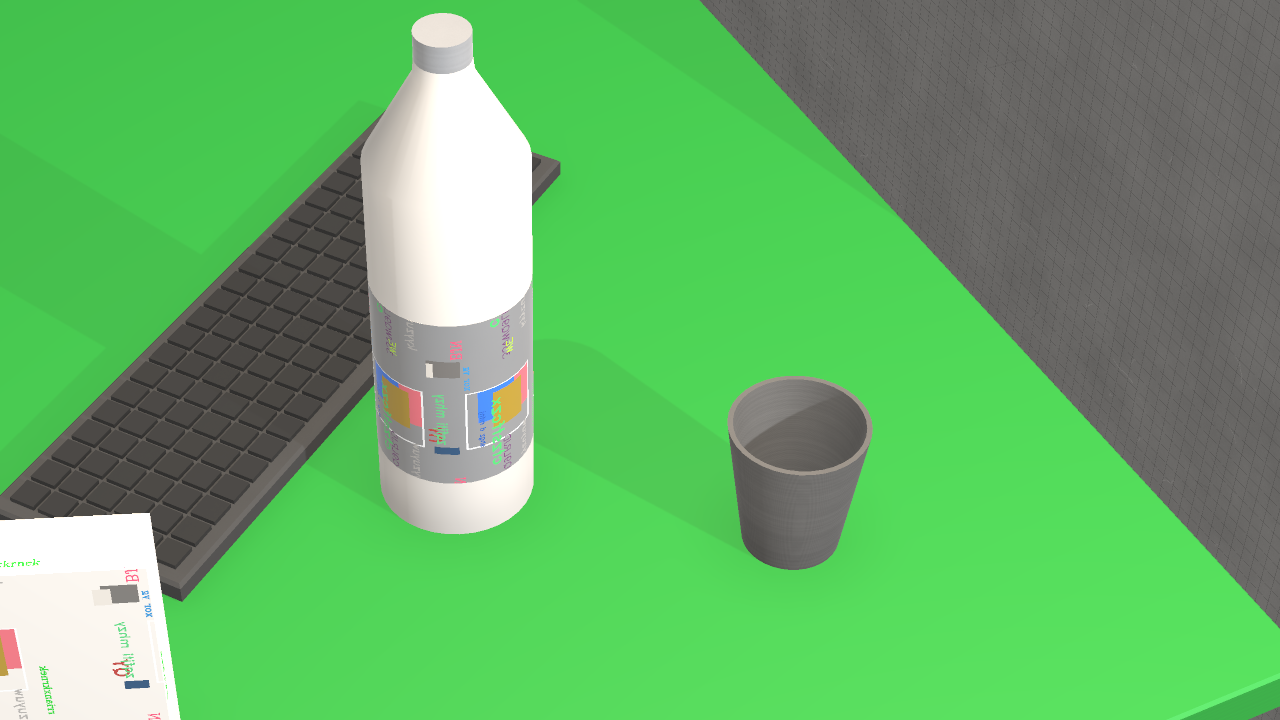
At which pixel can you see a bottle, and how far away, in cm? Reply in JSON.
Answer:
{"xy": [450, 291], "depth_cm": 131.8}

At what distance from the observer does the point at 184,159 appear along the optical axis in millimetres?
1688

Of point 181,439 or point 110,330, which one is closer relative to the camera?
point 181,439

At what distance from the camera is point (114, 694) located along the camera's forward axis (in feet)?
4.069

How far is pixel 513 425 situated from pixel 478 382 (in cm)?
4.9

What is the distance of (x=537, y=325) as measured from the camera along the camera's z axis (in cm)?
157.2

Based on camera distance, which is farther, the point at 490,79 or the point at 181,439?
the point at 490,79

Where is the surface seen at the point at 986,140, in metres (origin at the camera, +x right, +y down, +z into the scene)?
(0.237, -0.150, 1.745)

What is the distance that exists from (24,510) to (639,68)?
0.570 metres

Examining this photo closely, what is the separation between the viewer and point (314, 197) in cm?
163.3

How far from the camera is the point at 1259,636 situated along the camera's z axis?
139.3 cm

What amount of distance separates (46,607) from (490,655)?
26.7 centimetres

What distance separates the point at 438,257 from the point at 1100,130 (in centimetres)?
51.0

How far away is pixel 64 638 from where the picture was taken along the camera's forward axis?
1.211m

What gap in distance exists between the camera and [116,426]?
1476 mm

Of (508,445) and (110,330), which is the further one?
(110,330)

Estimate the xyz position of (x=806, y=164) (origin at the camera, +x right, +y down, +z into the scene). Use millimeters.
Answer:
(111, -130, 1699)

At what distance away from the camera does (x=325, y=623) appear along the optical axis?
4.542 feet
